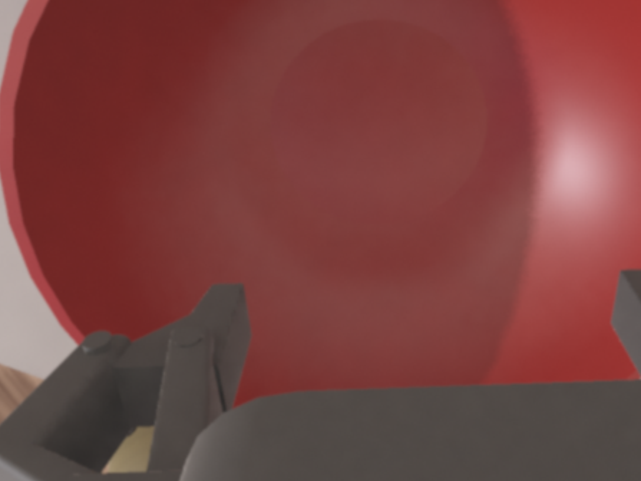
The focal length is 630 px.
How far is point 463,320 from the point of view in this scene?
19.9cm

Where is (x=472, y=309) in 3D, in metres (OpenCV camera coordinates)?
(0.049, 0.022, 0.199)

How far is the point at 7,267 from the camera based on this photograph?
0.739 ft

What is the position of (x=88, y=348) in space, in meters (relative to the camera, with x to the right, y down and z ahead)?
(-0.037, 0.017, 0.106)

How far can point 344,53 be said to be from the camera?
0.176m

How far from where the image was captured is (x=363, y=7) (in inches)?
6.63

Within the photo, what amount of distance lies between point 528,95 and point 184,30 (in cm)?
9.7

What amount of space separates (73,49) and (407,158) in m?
0.098

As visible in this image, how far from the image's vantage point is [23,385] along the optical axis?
0.835 feet

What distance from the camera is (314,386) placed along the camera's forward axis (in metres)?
0.195

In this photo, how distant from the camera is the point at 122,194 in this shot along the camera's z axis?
0.171m

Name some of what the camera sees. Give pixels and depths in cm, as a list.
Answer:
- bowl [382, 104]: 18.3 cm

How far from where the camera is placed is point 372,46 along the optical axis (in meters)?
0.175

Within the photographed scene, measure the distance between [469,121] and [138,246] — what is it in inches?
4.01
